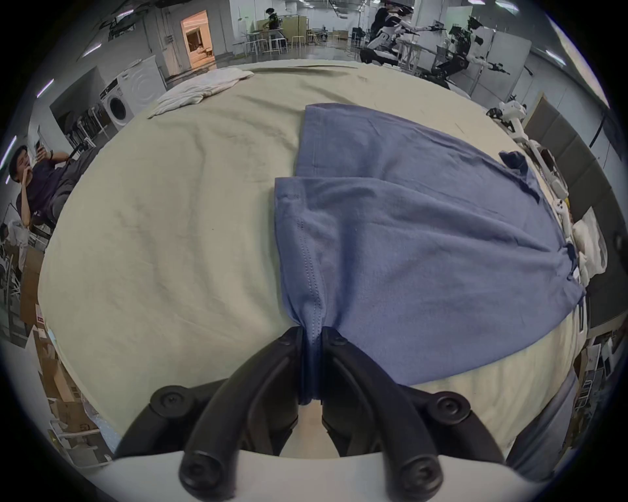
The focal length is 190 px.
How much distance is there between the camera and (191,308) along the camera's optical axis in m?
0.12

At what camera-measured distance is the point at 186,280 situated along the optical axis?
0.12 metres

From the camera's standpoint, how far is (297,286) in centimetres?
11.8

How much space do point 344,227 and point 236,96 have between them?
0.37 meters

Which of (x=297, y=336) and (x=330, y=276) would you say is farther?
(x=330, y=276)

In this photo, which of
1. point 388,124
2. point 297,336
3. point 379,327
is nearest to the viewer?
point 297,336

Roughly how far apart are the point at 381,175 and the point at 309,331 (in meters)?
0.15

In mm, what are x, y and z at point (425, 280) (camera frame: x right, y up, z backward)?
(87, -23, -128)

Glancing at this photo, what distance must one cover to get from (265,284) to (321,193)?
3.28 inches

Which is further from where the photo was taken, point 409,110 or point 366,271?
point 409,110

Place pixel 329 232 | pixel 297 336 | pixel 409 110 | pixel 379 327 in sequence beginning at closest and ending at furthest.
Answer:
1. pixel 297 336
2. pixel 379 327
3. pixel 329 232
4. pixel 409 110

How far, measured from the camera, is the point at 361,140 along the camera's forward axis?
0.19 metres

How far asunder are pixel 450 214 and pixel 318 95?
29.3cm

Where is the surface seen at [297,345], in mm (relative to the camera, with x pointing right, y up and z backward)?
(-9, -48, -86)

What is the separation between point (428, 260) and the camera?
0.432 ft

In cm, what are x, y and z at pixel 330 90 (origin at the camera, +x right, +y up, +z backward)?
(3.2, 31.5, -27.1)

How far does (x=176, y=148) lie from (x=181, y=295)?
227 mm

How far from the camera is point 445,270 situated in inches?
5.11

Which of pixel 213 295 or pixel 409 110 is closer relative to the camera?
pixel 213 295

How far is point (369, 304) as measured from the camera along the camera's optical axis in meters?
0.12

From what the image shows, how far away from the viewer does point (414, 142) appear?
0.652 ft

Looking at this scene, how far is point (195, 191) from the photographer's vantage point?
0.525ft
